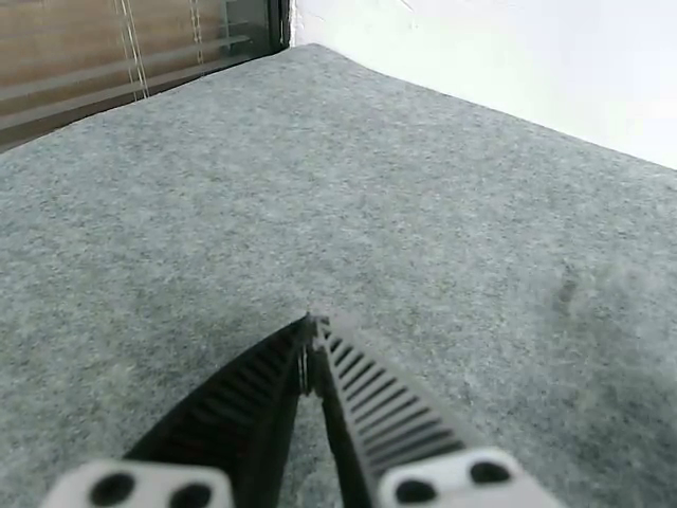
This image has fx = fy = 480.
pixel (x=49, y=23) distance from viewpoint: 39.2 centimetres
estimated 3D distance, pixel (x=455, y=113) to the white wall at (x=509, y=62): 6.2 centimetres
the white wall at (x=509, y=62) camera distance: 42.9 centimetres
pixel (x=455, y=113) distance from lens: 44.6 centimetres
pixel (x=50, y=120) vs pixel (x=563, y=332) closest: pixel (x=563, y=332)
